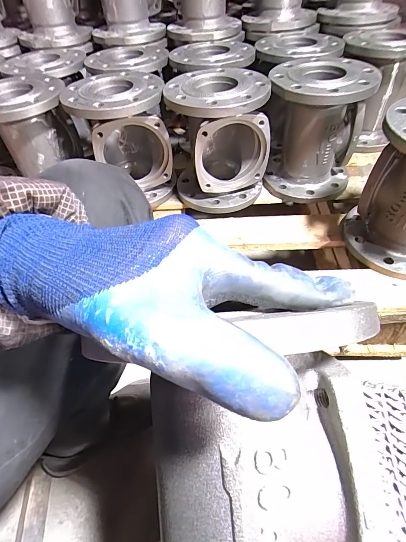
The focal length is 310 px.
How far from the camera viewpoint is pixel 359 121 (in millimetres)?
595

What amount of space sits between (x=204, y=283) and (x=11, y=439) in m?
0.24

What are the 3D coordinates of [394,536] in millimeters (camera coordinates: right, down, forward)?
(185, 256, 300)

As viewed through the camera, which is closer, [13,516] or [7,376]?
[7,376]

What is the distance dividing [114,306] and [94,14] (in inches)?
46.22

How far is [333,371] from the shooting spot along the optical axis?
0.19 m

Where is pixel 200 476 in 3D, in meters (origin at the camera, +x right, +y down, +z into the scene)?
(-0.002, 0.113, 0.172)

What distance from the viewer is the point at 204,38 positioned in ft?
2.40

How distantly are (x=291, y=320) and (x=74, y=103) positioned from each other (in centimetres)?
59.5

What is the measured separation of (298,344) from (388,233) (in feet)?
1.58

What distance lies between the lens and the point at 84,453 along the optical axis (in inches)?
19.03

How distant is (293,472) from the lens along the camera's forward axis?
6.72 inches

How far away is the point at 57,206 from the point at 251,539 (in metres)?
0.21

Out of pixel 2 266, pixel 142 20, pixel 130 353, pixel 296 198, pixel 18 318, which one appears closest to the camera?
pixel 130 353

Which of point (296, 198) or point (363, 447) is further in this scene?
point (296, 198)

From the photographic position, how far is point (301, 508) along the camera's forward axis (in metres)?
0.17

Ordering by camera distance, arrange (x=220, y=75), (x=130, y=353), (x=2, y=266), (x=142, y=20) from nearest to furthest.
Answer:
1. (x=130, y=353)
2. (x=2, y=266)
3. (x=220, y=75)
4. (x=142, y=20)

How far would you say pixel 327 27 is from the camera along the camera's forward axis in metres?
0.71

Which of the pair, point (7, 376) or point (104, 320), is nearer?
point (104, 320)

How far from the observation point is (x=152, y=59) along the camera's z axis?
2.230ft

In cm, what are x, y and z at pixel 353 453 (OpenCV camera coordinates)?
(16.3, 19.8, 33.8)

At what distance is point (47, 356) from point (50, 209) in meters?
0.13

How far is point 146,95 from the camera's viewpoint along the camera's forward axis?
558 millimetres
